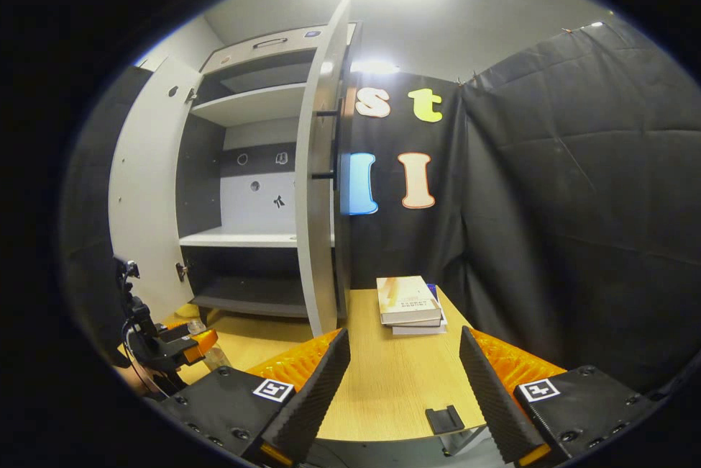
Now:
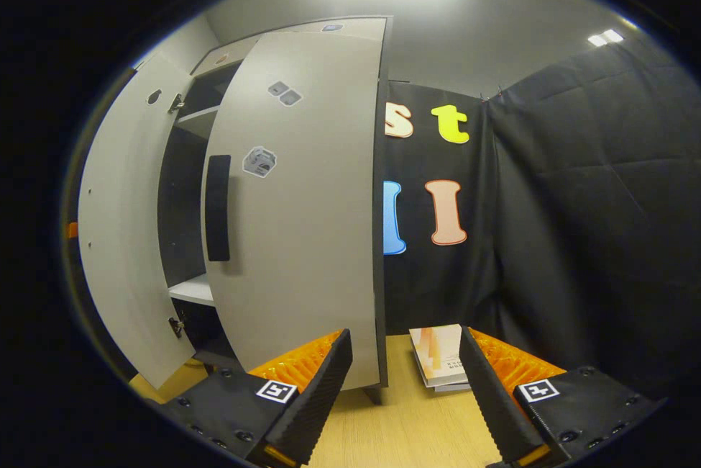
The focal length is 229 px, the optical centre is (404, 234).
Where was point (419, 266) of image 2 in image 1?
[390, 226]
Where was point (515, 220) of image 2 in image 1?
[479, 189]
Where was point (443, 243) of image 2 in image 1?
[412, 206]
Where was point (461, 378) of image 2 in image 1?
[414, 317]
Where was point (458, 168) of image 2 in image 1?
[430, 142]
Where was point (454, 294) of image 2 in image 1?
[424, 253]
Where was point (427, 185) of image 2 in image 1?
[399, 157]
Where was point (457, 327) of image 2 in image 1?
[420, 279]
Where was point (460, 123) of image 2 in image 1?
[434, 104]
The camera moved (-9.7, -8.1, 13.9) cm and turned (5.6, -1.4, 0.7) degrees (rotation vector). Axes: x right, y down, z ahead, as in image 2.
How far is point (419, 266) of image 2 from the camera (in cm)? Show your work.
Match in image 1: (390, 226)
Lens distortion: small
With the camera's turn undone = (390, 226) rotated by (-5.6, 1.4, -0.7) degrees = (396, 249)
Shift in x = 396 - 419 = -23 px
Pixels from centre = 396 - 404 = -8 px
Depth = (focal length * move right - pixels from centre * move ahead) / shift = (229 * (-9.7) - (-8) * 13.9) / (-23) = (-2221.3 - (-111.2)) / (-23) = -2110.1 / (-23) = 91.7 cm
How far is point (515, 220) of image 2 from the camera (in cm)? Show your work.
Match in image 1: (479, 189)
Lens distortion: too large to triangulate
Depth by eye ≈ 90.1 cm
